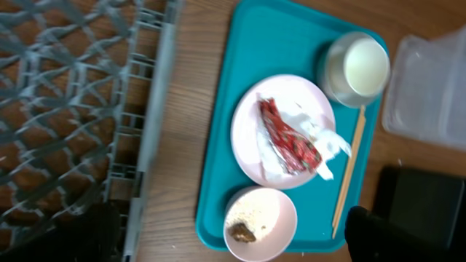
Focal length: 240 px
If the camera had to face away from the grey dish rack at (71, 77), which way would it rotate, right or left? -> right
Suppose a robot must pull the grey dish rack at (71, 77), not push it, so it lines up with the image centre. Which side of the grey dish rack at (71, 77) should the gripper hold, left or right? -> right
